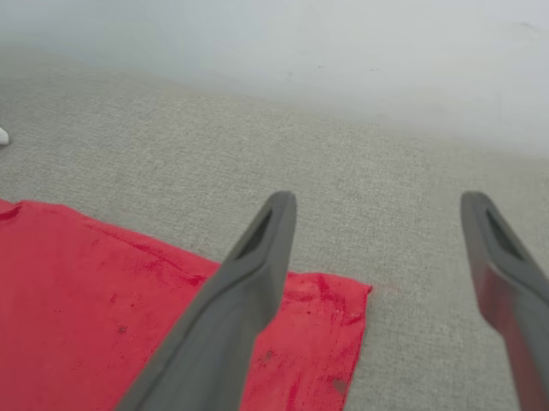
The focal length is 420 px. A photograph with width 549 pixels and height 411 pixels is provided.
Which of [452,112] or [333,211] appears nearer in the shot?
[333,211]

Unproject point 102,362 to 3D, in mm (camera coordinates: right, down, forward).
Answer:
(-80, 75, 225)

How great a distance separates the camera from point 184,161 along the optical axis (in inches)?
13.05

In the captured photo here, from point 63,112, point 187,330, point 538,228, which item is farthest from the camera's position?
point 63,112

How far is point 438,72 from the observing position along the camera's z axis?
0.47m

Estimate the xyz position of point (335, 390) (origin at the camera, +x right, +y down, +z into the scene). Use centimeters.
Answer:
(3.0, 9.0, 20.6)

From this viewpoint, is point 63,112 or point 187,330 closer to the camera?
point 187,330

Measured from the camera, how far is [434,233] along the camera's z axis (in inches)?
10.81

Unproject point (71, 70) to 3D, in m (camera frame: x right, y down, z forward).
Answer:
(-0.199, -0.136, 0.459)

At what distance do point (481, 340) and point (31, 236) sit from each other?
10.59 inches

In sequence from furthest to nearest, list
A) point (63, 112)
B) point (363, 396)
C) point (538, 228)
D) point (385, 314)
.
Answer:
point (63, 112) > point (538, 228) > point (385, 314) > point (363, 396)

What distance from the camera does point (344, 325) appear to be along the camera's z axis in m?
0.22

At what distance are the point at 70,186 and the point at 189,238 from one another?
96mm

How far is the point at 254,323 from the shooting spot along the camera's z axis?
0.276 feet

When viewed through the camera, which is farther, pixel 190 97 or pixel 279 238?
pixel 190 97

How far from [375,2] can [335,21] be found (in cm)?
5.4

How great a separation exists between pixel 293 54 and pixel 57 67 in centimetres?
24.8

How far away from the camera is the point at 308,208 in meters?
0.29

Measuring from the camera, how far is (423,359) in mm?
216

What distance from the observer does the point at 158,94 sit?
420mm

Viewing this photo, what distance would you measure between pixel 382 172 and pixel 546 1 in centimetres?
27.1

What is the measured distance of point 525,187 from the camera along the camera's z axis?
1.023 ft

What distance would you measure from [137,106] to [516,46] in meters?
0.39
